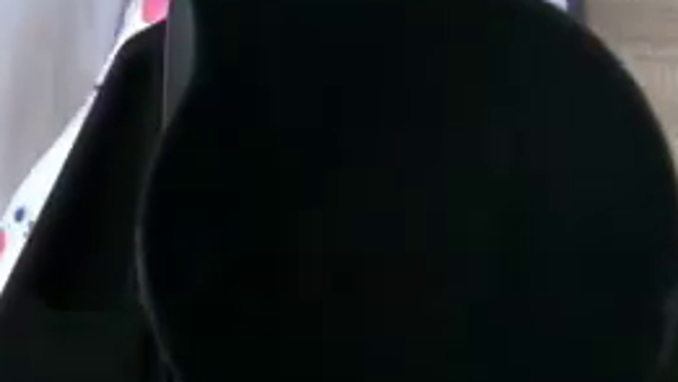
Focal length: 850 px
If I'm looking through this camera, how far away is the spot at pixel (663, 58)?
Approx. 0.300 meters
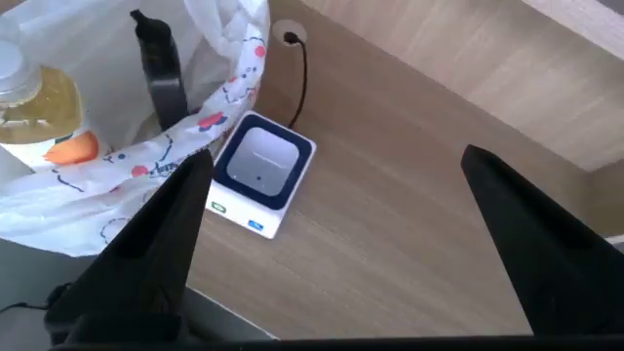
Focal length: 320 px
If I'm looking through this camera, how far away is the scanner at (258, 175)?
Approx. 0.343 meters
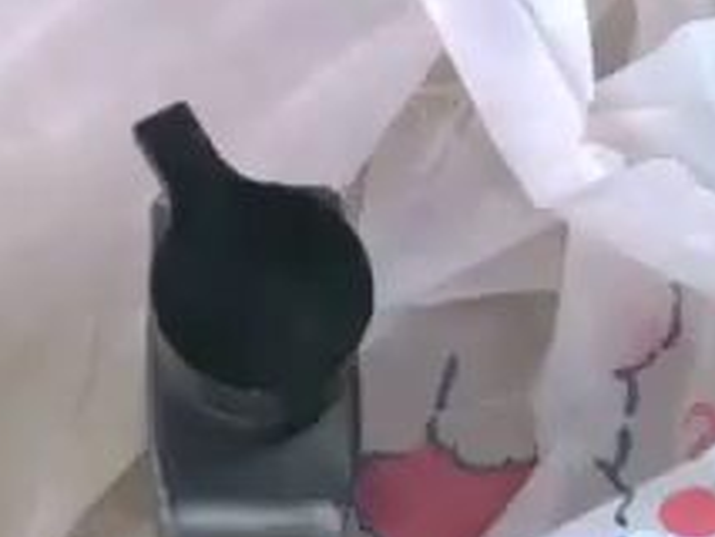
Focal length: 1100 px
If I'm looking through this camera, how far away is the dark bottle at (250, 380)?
Approx. 0.138 meters
